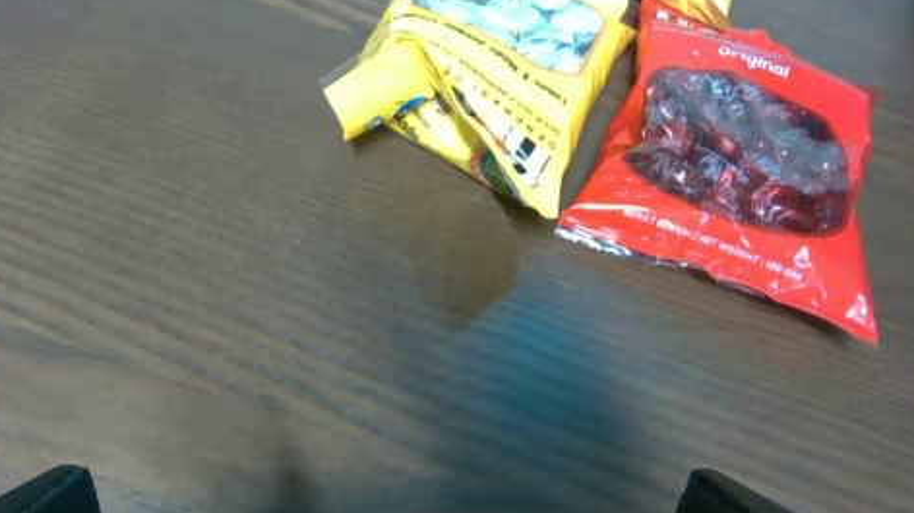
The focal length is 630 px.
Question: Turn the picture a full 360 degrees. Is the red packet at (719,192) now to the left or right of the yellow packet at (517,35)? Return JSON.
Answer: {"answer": "right"}

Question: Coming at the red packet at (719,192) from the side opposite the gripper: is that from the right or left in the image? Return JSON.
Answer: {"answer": "right"}

